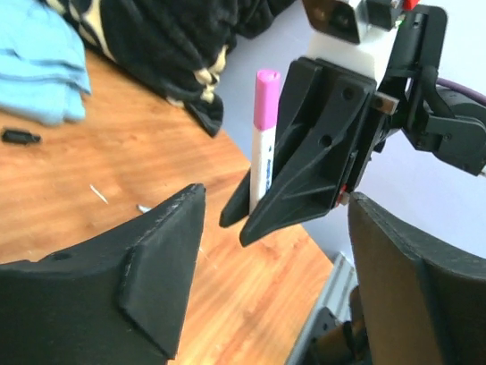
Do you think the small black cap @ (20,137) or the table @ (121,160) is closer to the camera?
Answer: Looks like the small black cap.
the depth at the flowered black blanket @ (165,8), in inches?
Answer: 21.1 inches.
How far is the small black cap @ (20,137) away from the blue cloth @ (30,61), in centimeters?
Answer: It comes to 10.9 centimeters.
